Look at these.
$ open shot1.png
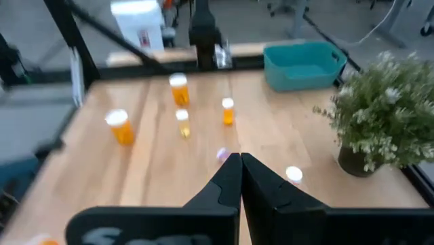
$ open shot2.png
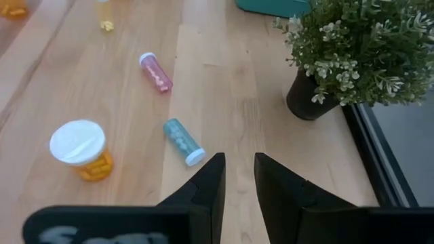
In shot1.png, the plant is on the right.
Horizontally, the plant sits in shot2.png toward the right.
